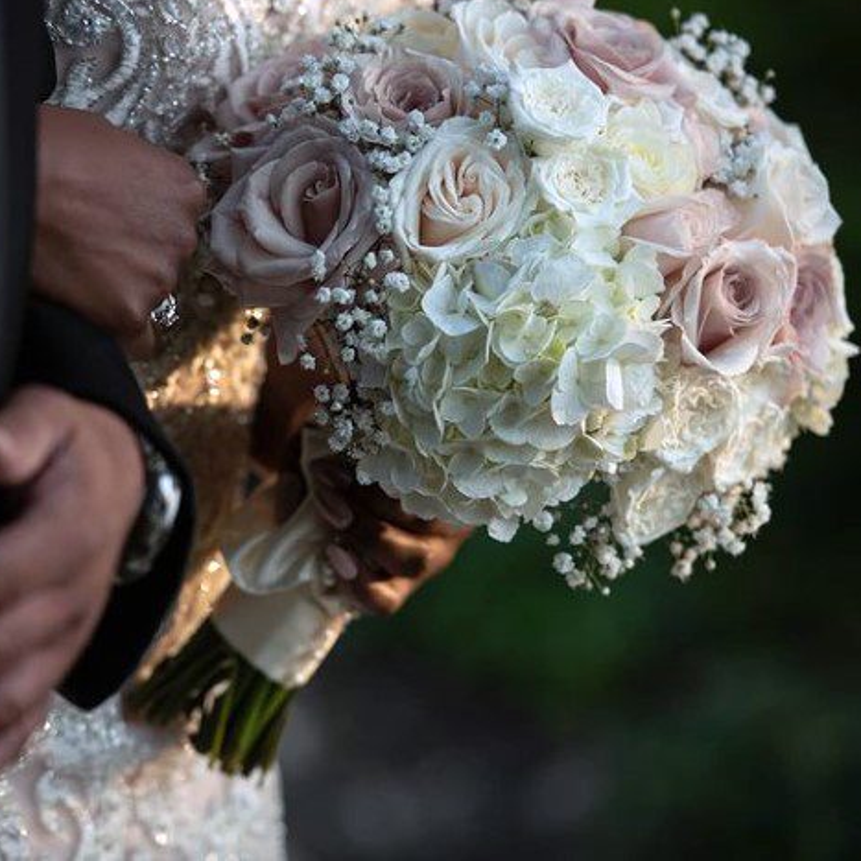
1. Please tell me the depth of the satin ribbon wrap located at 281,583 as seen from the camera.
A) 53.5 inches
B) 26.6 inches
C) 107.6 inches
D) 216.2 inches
A
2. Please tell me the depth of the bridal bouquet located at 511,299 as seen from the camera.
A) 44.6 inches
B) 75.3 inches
A
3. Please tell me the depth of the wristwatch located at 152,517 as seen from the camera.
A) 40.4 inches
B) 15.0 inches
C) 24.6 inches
A
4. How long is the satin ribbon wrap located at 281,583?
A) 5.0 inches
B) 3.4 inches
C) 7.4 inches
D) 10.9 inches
A
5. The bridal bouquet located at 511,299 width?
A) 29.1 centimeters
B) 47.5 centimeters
A
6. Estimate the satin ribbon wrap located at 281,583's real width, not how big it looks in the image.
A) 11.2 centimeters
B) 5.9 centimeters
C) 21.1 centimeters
B
